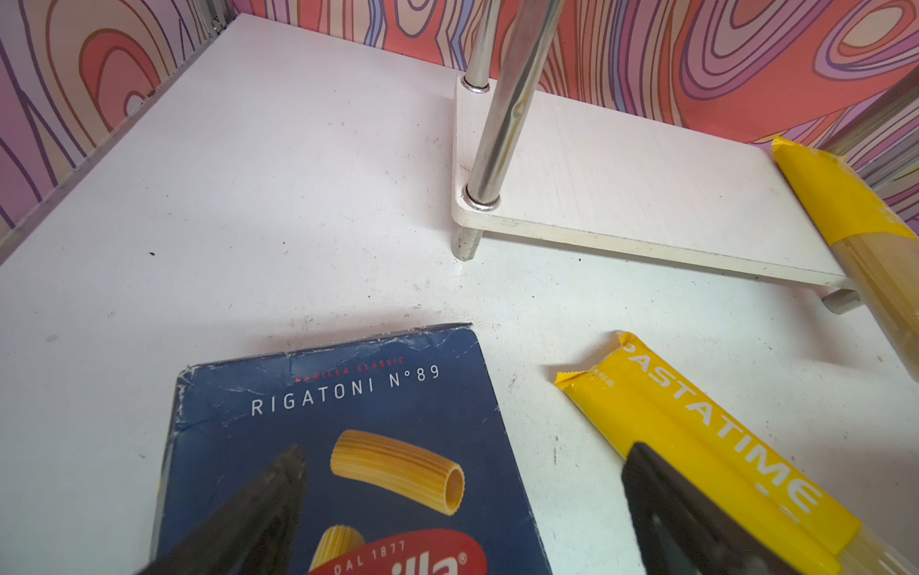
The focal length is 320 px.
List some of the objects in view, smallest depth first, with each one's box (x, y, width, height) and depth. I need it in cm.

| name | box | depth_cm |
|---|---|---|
| blue pasta box | [153, 324, 398, 251] | 14.6 |
| yellow pasta packet | [556, 333, 305, 242] | 23.4 |

